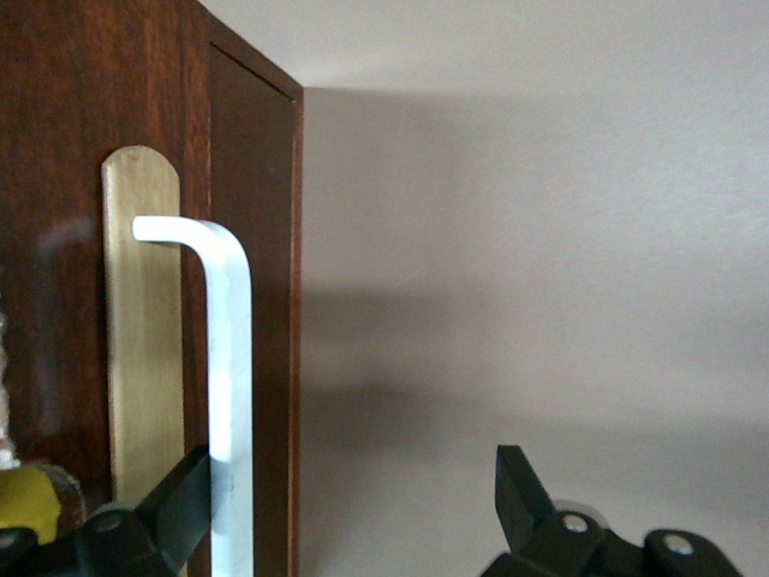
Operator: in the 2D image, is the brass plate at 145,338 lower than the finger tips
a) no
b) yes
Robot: a) no
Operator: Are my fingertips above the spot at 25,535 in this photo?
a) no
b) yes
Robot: b) yes
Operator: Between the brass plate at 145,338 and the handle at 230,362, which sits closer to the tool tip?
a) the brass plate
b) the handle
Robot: b) the handle
